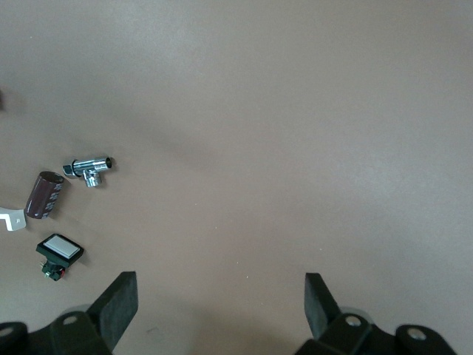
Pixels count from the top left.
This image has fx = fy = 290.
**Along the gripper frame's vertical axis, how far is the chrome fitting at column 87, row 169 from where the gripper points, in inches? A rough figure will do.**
2 up

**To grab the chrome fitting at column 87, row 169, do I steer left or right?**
left

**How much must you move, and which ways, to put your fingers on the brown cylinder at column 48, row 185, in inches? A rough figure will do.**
9 left, 1 up and 8 forward

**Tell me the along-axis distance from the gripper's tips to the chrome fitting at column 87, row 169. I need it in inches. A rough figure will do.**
8

